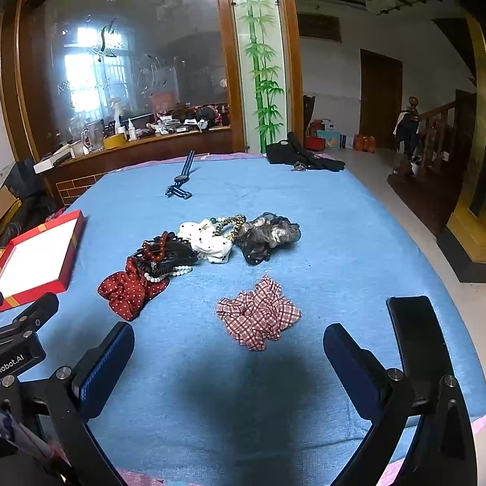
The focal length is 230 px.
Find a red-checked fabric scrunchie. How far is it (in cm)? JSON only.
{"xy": [259, 312], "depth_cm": 24.0}
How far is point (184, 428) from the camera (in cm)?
17.5
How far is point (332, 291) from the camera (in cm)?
29.0
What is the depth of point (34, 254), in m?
0.40
